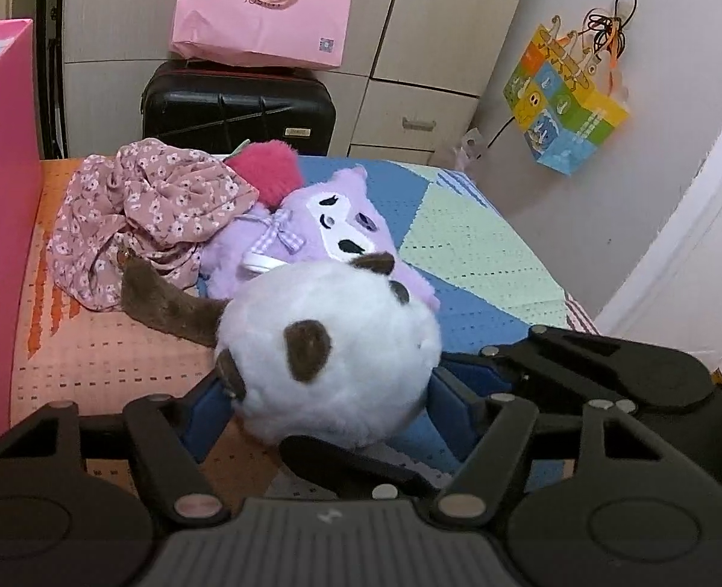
deeper object, the purple plush @ (322, 225) vs the floral cloth @ (141, 213):
The purple plush.
farthest of the pink fuzzy toy @ (271, 170) and the black suitcase @ (238, 107):
The black suitcase.
the point at (476, 117) z distance from camera:
118.3 cm.
foreground pick, the point at (426, 359) vs the patchwork bed cover @ (473, 237):
The point at (426, 359).
greater camera distance (the point at (643, 184), the point at (332, 340)):
The point at (643, 184).
depth reading for the point at (28, 434):
6.9 cm.
